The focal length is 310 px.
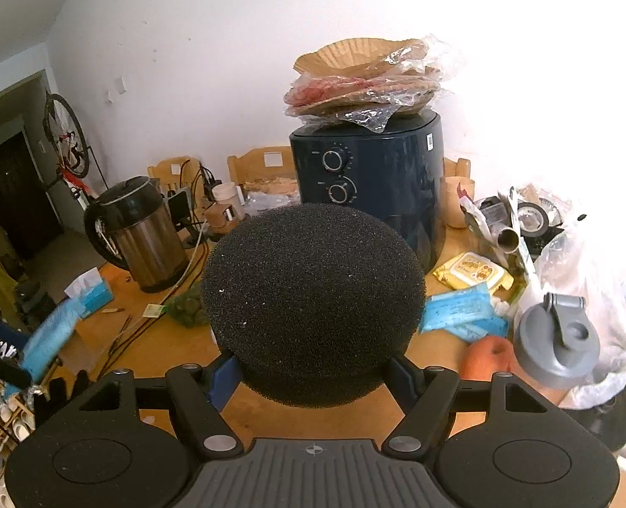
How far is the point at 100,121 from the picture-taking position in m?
1.556

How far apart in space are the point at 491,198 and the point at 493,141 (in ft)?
0.633

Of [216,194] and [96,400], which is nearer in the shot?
[96,400]

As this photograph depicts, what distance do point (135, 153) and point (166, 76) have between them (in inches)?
23.09

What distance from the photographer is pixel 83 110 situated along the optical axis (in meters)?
1.623

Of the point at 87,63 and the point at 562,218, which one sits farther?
the point at 87,63

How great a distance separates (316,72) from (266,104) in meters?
0.611

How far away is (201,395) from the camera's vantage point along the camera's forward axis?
2.93 inches

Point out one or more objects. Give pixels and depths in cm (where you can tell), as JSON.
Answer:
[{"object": "round black foam sponge", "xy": [314, 301], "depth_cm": 12.9}, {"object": "yellow packet", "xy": [473, 272], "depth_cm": 49.0}, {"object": "grey-lidded bottle", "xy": [557, 343], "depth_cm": 19.0}, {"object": "blurred blue packet", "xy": [49, 339]}]

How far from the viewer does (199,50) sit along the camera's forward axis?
3.065 feet

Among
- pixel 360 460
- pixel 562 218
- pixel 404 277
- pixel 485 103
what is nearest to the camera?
pixel 360 460

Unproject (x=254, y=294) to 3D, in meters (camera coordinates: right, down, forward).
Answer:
(-0.025, 0.017, 0.132)

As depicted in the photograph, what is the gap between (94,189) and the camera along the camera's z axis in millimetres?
1736

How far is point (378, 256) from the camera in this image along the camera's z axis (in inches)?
5.79

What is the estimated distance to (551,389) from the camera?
0.650 feet

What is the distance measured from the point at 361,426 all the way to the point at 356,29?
860mm

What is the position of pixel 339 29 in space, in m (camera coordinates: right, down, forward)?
(0.069, -0.601, 0.679)

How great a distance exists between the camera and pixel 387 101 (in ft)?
1.175
